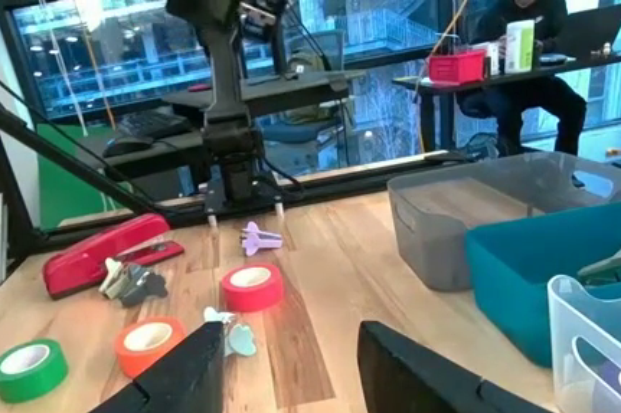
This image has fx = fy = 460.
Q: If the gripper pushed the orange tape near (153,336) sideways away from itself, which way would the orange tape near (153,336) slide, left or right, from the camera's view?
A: left
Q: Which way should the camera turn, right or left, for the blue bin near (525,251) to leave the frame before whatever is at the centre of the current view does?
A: left
